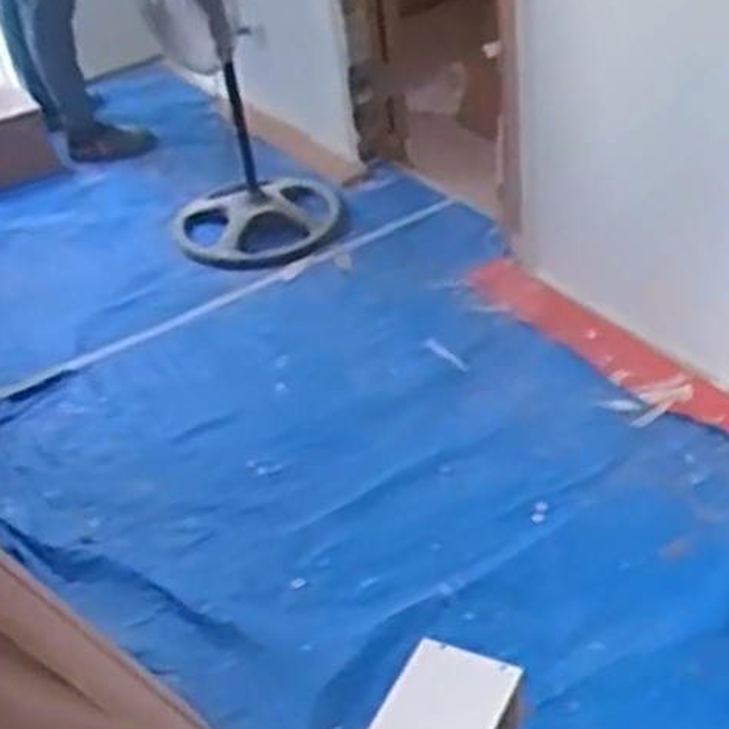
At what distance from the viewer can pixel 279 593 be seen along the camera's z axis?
2.19 m

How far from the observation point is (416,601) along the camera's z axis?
6.966ft

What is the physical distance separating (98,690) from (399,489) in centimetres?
95.3

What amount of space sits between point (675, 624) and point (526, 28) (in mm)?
1375

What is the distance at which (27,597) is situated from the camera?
5.127 feet

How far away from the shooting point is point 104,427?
8.263 ft

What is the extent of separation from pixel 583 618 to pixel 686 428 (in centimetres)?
61.1

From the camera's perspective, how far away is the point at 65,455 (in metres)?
2.50

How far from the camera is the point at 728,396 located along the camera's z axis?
2469 millimetres

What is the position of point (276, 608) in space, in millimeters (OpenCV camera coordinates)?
(-166, 469, 2151)

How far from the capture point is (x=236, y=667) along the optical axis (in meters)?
2.03

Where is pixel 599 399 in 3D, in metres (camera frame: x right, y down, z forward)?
(0.543, 0.082, 2.565)

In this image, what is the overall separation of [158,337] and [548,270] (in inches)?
38.69

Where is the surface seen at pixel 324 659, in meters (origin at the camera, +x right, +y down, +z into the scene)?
(-0.071, 0.532, 2.004)

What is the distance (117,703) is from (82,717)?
0.184ft

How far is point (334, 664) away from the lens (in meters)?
1.98

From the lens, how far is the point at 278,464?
2458mm

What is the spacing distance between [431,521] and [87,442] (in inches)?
30.14
